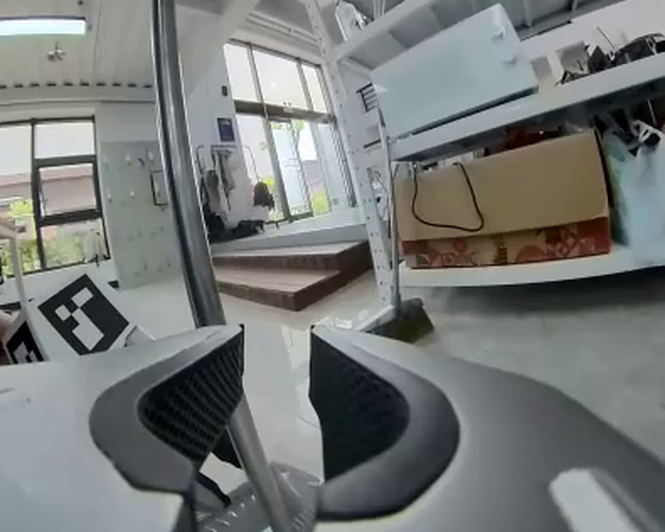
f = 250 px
How far does pixel <76, 191> lie from the point of view of this shot? [cm] Return JSON. Answer: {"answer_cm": 226.6}
Depth to pixel <93, 31>, please. [cm] Return JSON. Answer: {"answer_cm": 113.1}
For this image, determine the depth of pixel <441, 132>. [cm] Return JSON. Answer: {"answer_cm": 63.6}
From the viewpoint of this shot, is pixel <472, 69> under 100 centimeters away? Return JSON. Answer: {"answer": true}
Next, the distance between pixel <487, 54> and pixel <472, 69>. [cm] Return JSON. Answer: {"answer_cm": 5.6}
